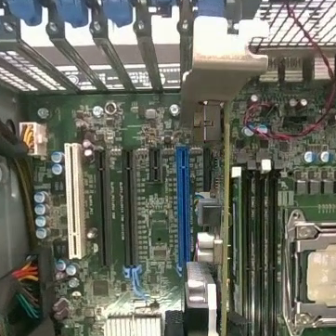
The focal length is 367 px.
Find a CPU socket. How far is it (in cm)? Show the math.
Location: (333, 272)
Edge pixels: (330, 222), (333, 326)
Span in pixels = √((333 − 330)² + (326 − 222)²) = 104 px
Physical span ≈ 8.3 cm
Depth = focal length × physical span / span in pixels = 367 × 8.3 / 104 = 29.3 cm
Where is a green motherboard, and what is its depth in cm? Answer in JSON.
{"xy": [141, 212], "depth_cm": 28.5}
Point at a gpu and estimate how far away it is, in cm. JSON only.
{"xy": [200, 291], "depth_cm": 13.1}
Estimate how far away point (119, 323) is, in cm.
28.7
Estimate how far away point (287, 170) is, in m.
0.283
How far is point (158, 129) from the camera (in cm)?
28.1
